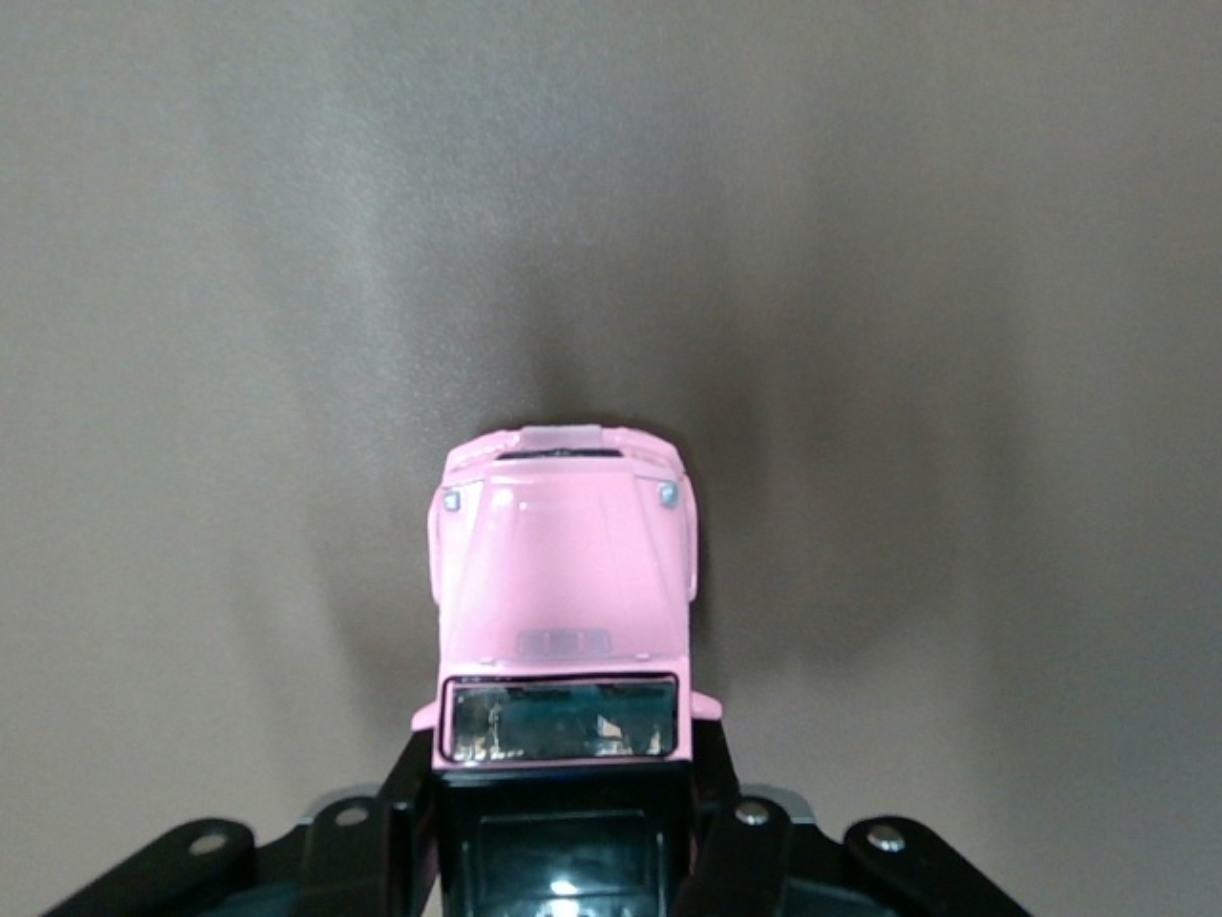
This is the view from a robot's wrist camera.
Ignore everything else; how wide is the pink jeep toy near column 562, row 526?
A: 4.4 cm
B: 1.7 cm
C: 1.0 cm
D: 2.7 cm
A
